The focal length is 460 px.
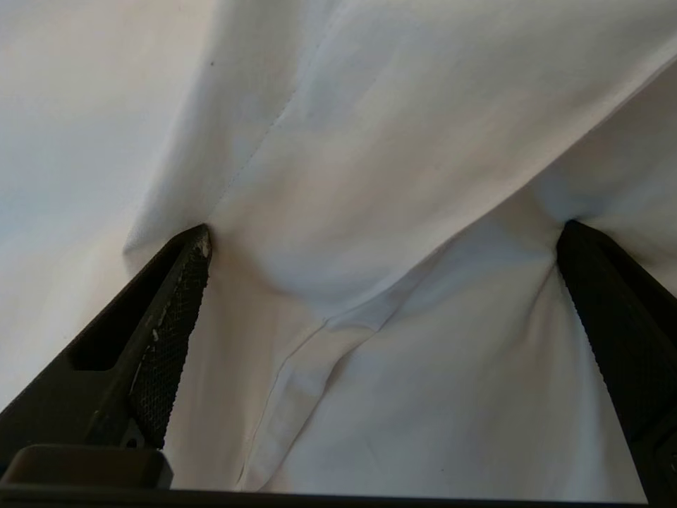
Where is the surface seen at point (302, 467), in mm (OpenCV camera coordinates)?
(-10, 61, 130)

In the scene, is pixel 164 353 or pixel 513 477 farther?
pixel 513 477

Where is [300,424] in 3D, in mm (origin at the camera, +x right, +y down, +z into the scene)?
(-10, 46, 124)

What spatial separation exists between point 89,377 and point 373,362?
6.4cm

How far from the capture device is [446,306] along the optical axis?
0.356 ft

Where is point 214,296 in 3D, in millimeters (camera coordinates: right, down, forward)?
(-33, 11, 121)

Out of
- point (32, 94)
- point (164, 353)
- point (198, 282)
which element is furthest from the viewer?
point (32, 94)

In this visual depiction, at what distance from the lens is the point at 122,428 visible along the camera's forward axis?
0.233 feet

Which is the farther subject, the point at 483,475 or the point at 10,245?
the point at 10,245

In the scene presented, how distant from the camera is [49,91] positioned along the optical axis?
5.44 inches

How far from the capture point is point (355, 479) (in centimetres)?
13.4

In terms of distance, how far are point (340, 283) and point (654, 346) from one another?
62 millimetres

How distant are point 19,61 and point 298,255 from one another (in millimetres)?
113

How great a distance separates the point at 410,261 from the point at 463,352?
2.8 centimetres

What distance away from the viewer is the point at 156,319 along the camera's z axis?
0.083 meters

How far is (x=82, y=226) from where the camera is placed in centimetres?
13.2

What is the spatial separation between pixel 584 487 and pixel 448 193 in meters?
0.076

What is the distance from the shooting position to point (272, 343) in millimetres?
119

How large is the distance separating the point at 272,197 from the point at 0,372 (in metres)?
0.110

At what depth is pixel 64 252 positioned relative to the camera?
13.4 centimetres

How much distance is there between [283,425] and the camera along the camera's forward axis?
0.124 metres

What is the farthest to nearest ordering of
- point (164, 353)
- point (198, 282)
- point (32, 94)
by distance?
point (32, 94), point (198, 282), point (164, 353)

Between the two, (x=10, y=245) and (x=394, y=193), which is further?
(x=10, y=245)
